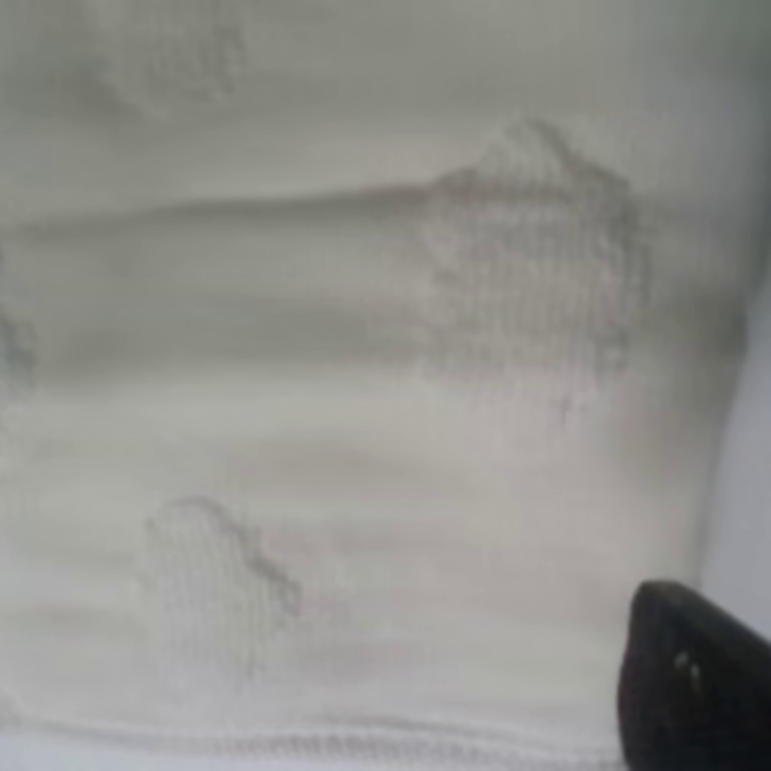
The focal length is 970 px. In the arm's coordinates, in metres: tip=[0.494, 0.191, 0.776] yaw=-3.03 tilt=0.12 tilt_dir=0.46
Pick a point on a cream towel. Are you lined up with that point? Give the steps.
Cream towel: at (273, 370)
Going straight down, the gripper lands at: (308, 509)
Error right in the image: about -0.006 m
Error up in the image: about 0.023 m
Image right, in the arm's axes = (cos(yaw), sin(yaw)) = (cos(-3.03), sin(-3.03)) = (-0.994, -0.111)
Image up, in the arm's axes = (-sin(yaw), cos(yaw)) = (0.111, -0.994)
Move = error right * image right + error up * image up = -0.006 * (-0.994, -0.111) + 0.023 * (0.111, -0.994) = (0.009, -0.022) m
Target = tip + move = (0.494, 0.191) + (0.009, -0.022) = (0.503, 0.169) m
Length of the move = sqrt(0.009^2 + (-0.022)^2) = 0.024 m
Lined up (within 0.02 m)? 0.024 >= 0.02, so no
